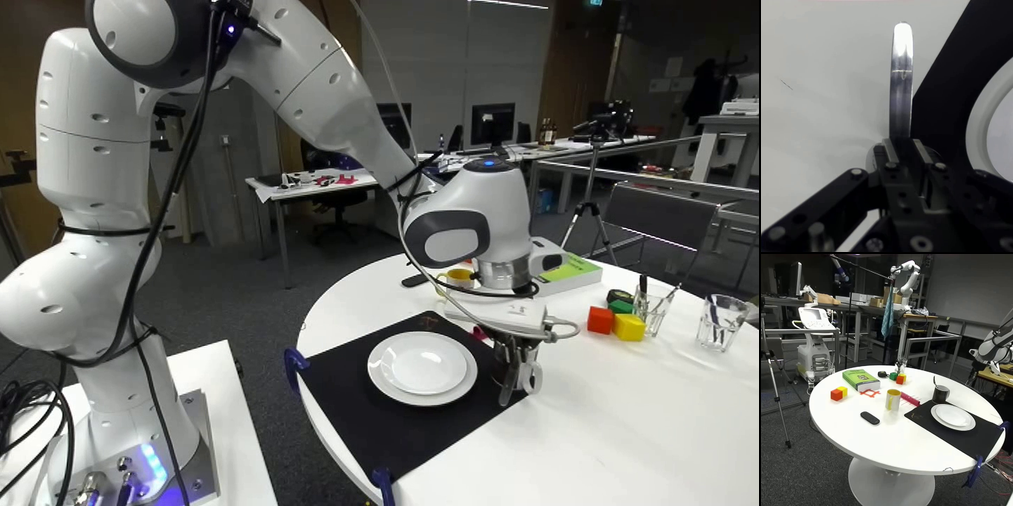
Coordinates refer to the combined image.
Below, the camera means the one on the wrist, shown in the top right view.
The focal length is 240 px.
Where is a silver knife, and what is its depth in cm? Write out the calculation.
Position in the image: (900, 101)
Opposite edges: (899, 137), (903, 22)
Apparent size = sqrt((903 - 899)^2 + (137 - 22)^2) = 115 px
Physical size: about 7.7 cm
Depth = focal length * physical size / apparent size = 240 * 7.7 / 115 = 16.1 cm
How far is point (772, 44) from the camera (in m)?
0.304
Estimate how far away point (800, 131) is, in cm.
36.7
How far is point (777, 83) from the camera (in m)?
0.331
